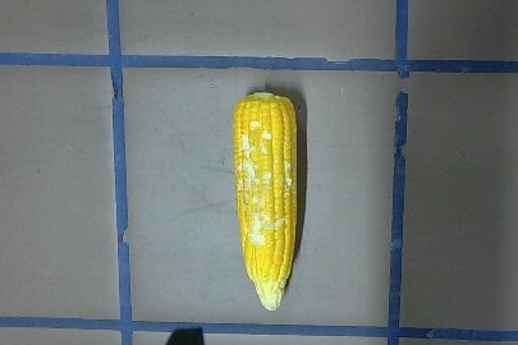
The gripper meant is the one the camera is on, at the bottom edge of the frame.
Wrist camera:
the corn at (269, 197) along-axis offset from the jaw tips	12.4 inches.
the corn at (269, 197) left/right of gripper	Left.
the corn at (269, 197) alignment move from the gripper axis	2.6 inches to the left and 1.3 inches down.
